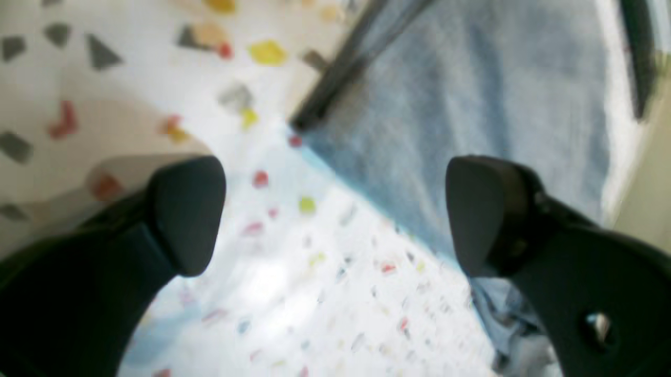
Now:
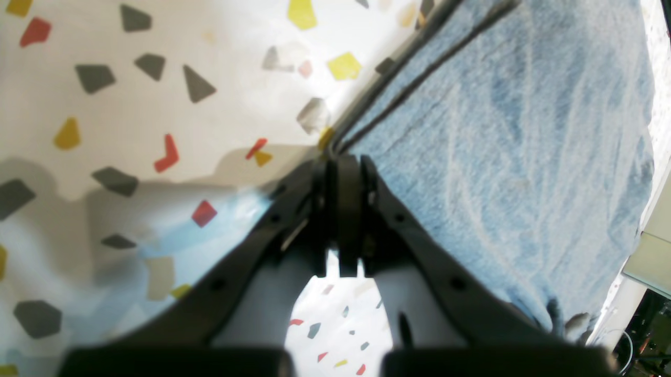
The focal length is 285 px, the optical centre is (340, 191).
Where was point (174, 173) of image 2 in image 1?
[71, 142]
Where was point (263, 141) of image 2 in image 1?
[178, 118]
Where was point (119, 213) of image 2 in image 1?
[4, 181]
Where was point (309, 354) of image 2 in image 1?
[237, 361]
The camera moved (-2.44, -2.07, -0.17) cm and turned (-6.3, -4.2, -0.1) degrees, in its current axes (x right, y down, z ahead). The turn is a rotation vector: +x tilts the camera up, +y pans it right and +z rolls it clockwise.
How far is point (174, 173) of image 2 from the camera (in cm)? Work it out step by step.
In image 1: (71, 142)
Lens distortion: small
With the camera's turn undone = (71, 142) rotated by (6.3, 4.2, 0.1) degrees = (102, 113)
Parallax in x = 102 − 174 = -72 px
Pixels from centre = 102 − 340 = -238 px
Depth = (focal length × move right − pixels from centre × move ahead) ÷ parallax = (285 × (-2.44) − (-238) × (-0.17)) ÷ (-72) = (-695.4 − 40.46) ÷ (-72) = -735.86 ÷ (-72) = 10.2 cm
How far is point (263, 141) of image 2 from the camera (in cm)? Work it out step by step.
In image 1: (178, 118)
Lens distortion: small
With the camera's turn undone = (178, 118) rotated by (6.3, 4.2, 0.1) degrees = (200, 87)
Parallax in x = 200 − 263 = -63 px
Pixels from centre = 200 − 340 = -140 px
Depth = (focal length × move right − pixels from centre × move ahead) ÷ parallax = (285 × (-2.44) − (-140) × (-0.17)) ÷ (-63) = (-695.4 − 23.8) ÷ (-63) = -719.2 ÷ (-63) = 11.4 cm
